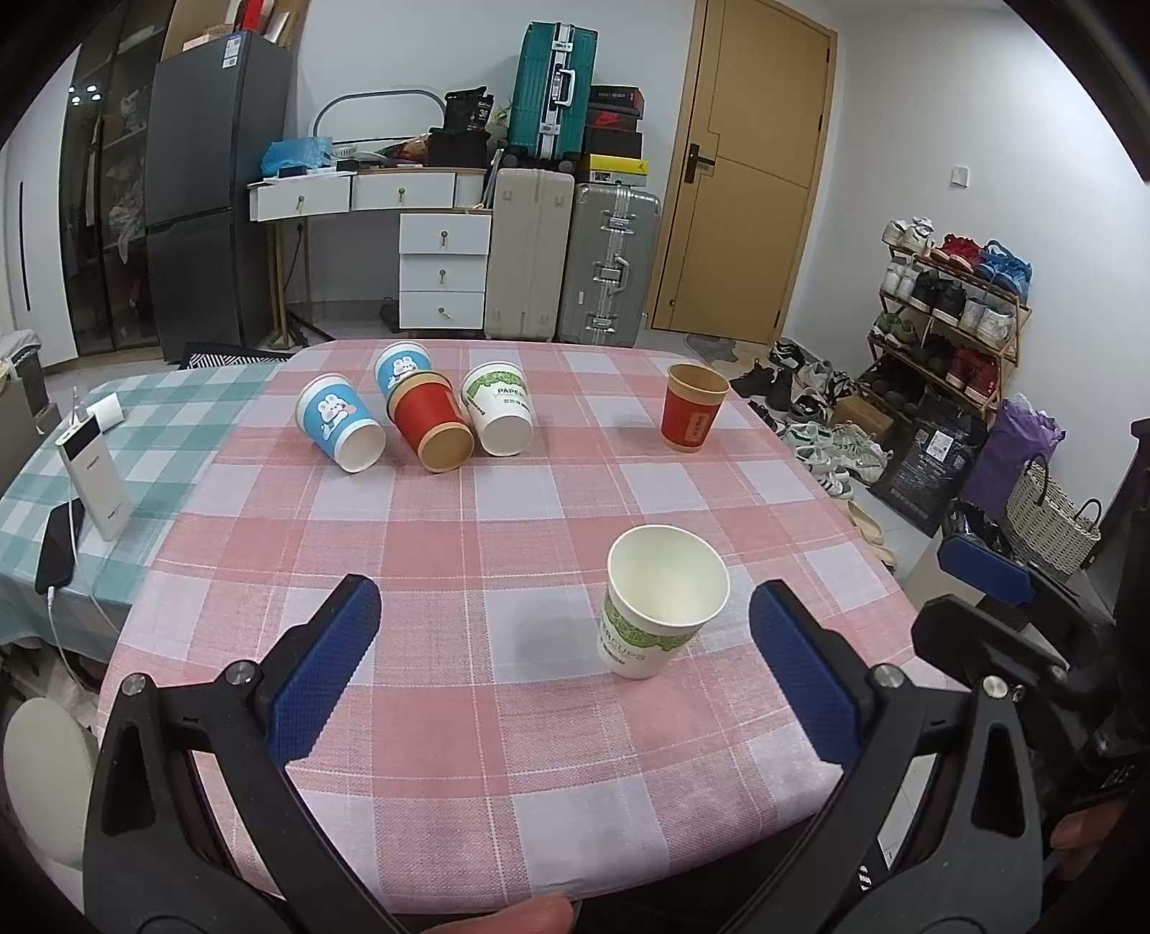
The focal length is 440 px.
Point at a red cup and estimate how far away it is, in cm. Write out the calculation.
Pixel: (688, 419)
Opposite edges: (665, 396), (714, 418)
Apparent span = sqrt((714 - 665)**2 + (418 - 396)**2) = 54 px
Actual span ~ 6.2 cm
Distance = focal length * actual span / apparent span = 440 * 6.2 / 54 = 50.5 cm
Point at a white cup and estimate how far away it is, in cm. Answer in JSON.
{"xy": [668, 582], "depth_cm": 27.5}
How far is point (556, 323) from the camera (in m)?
1.852
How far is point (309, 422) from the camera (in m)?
0.382
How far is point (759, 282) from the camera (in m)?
2.483
